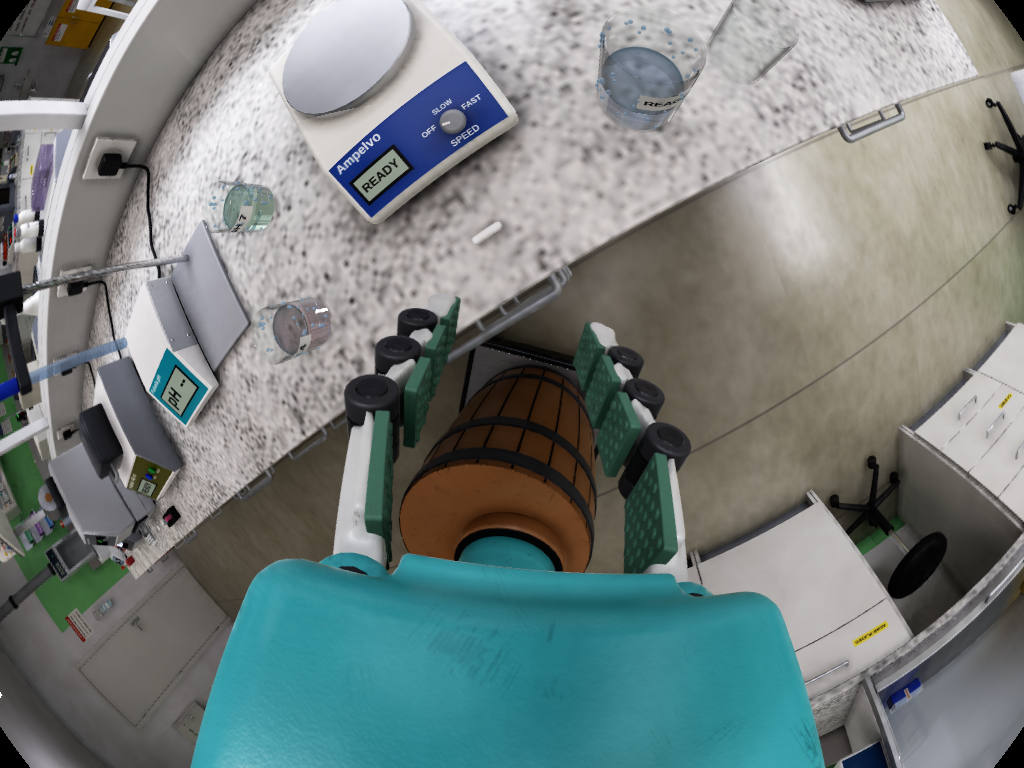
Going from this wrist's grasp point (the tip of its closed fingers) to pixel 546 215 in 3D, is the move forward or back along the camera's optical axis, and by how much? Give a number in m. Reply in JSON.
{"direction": "forward", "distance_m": 0.142}

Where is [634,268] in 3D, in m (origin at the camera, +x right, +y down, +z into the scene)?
(0.394, -0.371, 1.111)

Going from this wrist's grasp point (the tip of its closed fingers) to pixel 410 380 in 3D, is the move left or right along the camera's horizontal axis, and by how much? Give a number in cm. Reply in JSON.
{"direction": "left", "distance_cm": 3.1}

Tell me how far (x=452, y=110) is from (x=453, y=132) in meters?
0.018

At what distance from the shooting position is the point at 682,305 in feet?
3.665

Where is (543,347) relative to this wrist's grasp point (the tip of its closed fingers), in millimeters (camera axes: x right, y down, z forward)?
(103, -110, 1100)

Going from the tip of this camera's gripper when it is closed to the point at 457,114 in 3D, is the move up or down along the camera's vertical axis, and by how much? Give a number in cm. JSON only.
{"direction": "up", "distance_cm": 18.4}

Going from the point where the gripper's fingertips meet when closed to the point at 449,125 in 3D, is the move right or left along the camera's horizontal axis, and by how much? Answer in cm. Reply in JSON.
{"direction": "left", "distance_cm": 4.9}

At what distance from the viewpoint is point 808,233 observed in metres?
0.935

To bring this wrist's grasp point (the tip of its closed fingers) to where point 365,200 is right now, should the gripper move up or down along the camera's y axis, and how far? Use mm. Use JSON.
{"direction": "up", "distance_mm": 143}

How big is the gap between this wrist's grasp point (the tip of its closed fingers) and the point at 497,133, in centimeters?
21.8

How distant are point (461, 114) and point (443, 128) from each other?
0.017 meters

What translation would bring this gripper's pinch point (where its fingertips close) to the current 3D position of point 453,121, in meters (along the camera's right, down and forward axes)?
(-0.046, -0.179, 0.075)

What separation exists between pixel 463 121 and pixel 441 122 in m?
0.016

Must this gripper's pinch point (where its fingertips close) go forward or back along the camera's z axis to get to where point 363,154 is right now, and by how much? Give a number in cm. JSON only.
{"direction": "forward", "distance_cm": 9.8}

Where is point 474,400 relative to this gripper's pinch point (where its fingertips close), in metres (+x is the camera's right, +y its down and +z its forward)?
(-0.094, 0.053, 0.745)

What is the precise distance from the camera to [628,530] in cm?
9.3

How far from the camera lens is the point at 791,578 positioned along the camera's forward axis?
94.1 centimetres

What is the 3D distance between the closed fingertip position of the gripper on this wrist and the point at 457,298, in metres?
0.035

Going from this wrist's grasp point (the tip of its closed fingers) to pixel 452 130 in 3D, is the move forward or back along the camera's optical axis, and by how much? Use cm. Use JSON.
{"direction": "forward", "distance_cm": 7.9}
